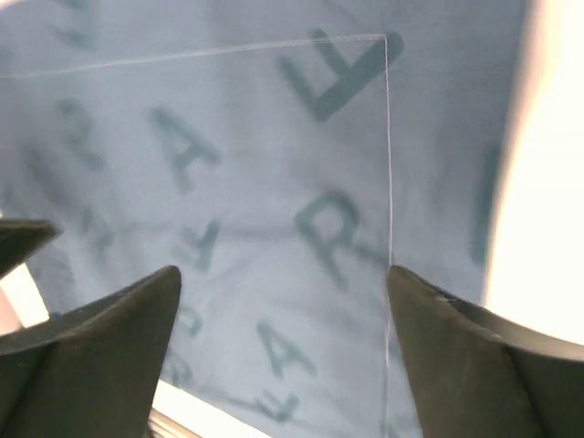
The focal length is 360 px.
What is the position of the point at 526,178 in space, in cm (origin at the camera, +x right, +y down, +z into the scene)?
(9.9, -1.9, 15.0)

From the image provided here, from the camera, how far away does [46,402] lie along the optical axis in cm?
6.7

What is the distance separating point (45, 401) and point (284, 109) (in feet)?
0.530

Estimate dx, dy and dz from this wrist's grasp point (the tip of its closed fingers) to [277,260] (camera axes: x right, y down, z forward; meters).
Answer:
(-0.006, 0.006, 0.097)

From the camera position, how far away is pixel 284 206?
22.2 centimetres

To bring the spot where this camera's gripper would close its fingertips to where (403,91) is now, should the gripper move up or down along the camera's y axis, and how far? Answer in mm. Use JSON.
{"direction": "up", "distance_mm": 78}

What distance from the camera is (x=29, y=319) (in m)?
0.639

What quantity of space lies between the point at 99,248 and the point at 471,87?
1.195 ft

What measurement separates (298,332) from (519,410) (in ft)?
0.701

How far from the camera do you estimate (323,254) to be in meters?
0.224

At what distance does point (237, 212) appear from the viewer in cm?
24.4

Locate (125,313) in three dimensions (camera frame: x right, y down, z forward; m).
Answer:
(-0.046, 0.025, 0.099)

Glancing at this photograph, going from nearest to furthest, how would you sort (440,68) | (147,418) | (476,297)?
1. (147,418)
2. (440,68)
3. (476,297)

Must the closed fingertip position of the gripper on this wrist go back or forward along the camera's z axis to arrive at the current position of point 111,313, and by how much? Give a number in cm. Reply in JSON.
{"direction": "back", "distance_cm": 5.7}

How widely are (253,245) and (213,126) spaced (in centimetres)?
8.5

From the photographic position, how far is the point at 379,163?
0.179 metres

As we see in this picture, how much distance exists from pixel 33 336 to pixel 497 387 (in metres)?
0.099

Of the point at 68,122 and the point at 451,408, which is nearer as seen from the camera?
the point at 451,408

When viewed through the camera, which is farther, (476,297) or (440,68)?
(476,297)

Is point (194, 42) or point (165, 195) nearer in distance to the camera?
point (194, 42)

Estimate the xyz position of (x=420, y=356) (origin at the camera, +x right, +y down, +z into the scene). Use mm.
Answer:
(41, 43, 114)

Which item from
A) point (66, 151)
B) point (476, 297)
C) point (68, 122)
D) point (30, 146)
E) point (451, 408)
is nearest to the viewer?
point (451, 408)

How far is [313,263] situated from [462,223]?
0.094m

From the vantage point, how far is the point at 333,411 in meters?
0.297

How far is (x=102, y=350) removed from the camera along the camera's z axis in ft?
0.284

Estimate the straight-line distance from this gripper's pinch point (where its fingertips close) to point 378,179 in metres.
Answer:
0.072

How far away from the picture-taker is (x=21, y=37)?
0.905 feet
